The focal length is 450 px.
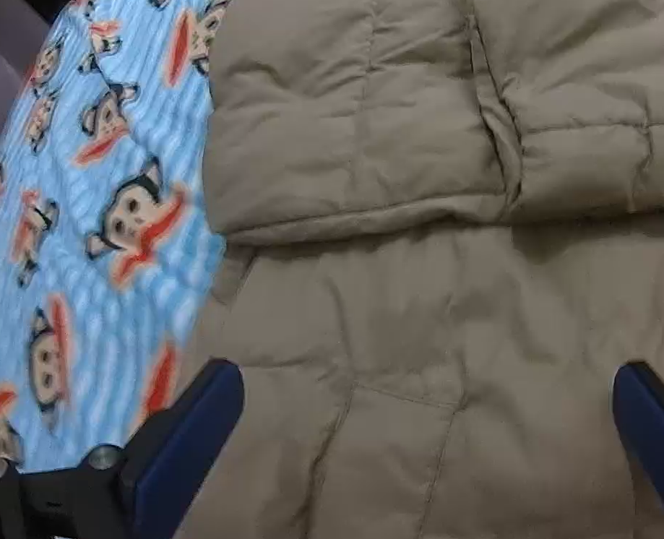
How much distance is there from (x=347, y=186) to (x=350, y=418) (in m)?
0.083

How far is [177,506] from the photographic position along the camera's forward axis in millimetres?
79

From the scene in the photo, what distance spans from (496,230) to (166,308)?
0.533 ft

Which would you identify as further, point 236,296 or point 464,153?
point 236,296

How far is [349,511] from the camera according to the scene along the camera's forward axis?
12.9 cm

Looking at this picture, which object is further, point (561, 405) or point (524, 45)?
point (524, 45)

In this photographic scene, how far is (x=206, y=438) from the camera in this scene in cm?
9.5

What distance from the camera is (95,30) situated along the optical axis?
1.138 ft

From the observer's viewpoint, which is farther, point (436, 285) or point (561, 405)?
point (436, 285)

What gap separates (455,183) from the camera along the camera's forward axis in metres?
0.144

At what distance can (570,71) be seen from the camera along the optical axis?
0.132 metres

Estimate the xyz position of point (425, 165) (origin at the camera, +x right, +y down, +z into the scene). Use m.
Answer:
(0.032, -0.036, 0.150)

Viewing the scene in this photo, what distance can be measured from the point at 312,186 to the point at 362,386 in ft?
0.250

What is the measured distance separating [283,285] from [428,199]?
0.208ft

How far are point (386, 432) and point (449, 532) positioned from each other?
1.50 inches

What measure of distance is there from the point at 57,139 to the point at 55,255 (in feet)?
0.384

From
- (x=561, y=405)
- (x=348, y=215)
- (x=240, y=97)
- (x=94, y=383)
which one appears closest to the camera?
(x=561, y=405)

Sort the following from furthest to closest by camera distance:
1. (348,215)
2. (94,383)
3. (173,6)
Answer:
1. (173,6)
2. (94,383)
3. (348,215)

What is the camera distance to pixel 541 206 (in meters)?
0.129

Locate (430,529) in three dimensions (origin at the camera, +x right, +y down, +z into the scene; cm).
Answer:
(2.6, 8.0, 11.7)

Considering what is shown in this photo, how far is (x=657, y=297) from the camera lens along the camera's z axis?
11.0cm

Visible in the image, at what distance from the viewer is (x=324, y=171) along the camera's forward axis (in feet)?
0.554

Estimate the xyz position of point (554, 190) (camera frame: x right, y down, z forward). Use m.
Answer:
(0.070, -0.025, 0.126)
